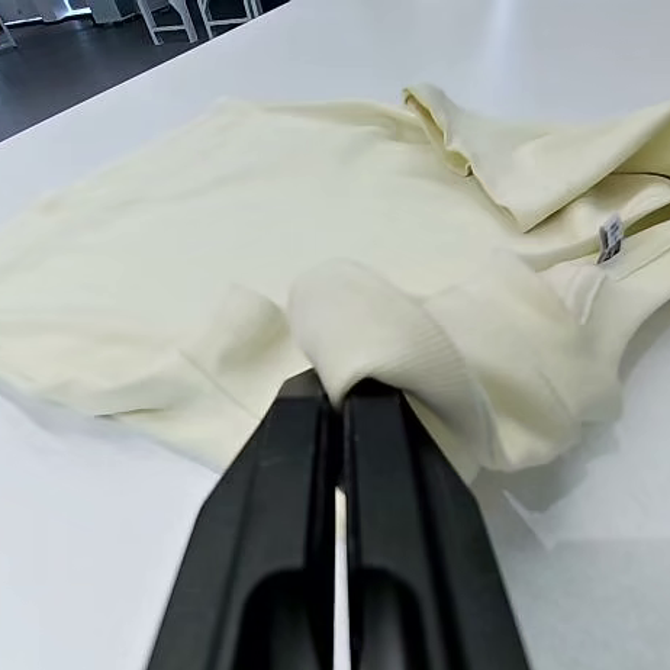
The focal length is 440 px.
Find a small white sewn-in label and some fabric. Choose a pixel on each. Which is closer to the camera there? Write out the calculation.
Small white sewn-in label: pixel (612, 231), depth ≈ 18.2 cm
Fabric: pixel (174, 303), depth ≈ 23.2 cm
Comparison: 18.2 < 23.2
Closer: small white sewn-in label
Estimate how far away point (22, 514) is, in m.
0.165
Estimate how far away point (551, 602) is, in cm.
12.2
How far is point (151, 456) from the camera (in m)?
0.170
